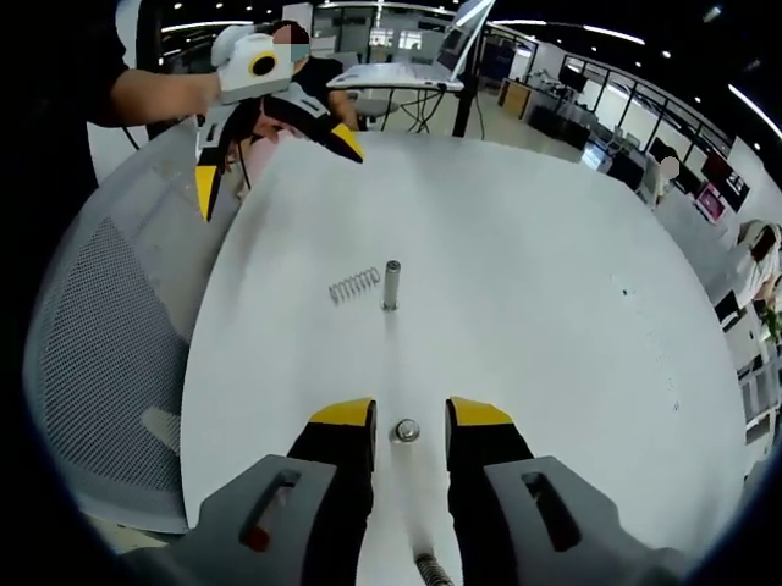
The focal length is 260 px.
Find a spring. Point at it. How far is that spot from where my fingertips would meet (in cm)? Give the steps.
Where the fingertips would meet: pixel (409, 407), depth ~ 12.5 cm
Spring: pixel (348, 287), depth ~ 25.6 cm
Ahead = object depth - fingertip depth = 25.6 - 12.5 = 13.1 cm
Right of the fingertips ~ -5.7 cm
Down from the fingertips ~ -6.3 cm
Distance = sqrt(ahead**2 + right**2 + down**2) = sqrt(13.1**2 + (-5.7)**2 + (-6.3)**2) = 15.6 cm
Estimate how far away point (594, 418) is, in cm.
18.7
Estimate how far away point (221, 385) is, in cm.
17.8
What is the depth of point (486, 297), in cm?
26.6
